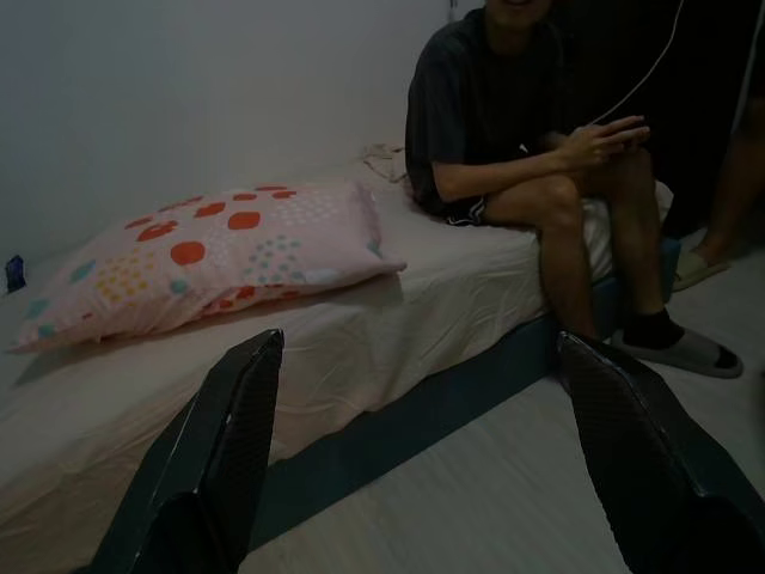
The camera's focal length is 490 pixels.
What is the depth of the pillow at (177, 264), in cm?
85.4
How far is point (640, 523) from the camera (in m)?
0.079
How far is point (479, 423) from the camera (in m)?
1.076
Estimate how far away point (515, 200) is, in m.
1.000
